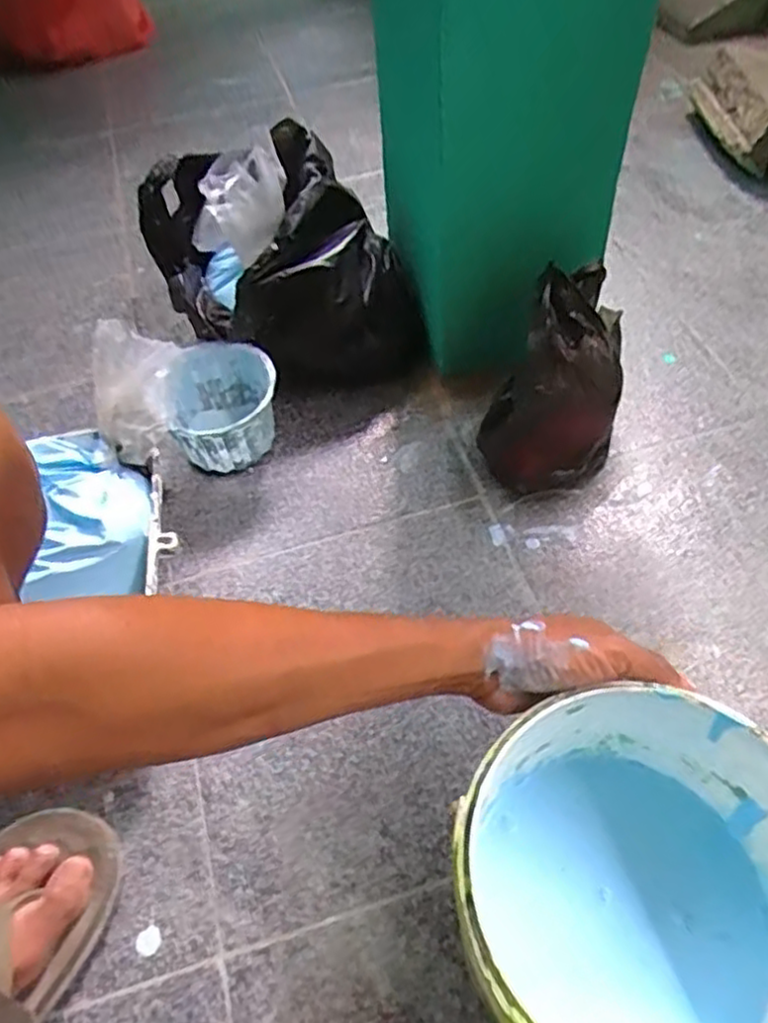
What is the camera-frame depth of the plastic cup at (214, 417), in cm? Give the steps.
Edge pixels: (223, 342), (223, 475)
Physical size across the view ≈ 13.3 cm
Apparent size = 475 − 342 = 133 px
Focal length ≈ 710 px
Distance from the camera = focal length × physical size / apparent size = 710 × 13.3 / 133 = 71.0 cm
